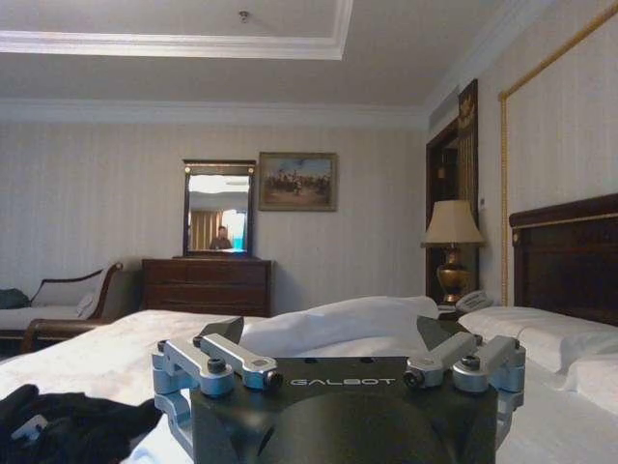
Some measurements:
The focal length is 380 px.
**How far into the scene is the point at x=304, y=290, counting from the camera? Reply in plain English.**
Its depth is about 3.81 m.

**How far into the scene is the shirt at x=68, y=425, counting from the camera? Reply in plain English.**
Its depth is about 0.54 m.

**How far into the scene is the point at x=132, y=30, counting from the camera? Reply in plain English.**
Its depth is about 2.80 m.

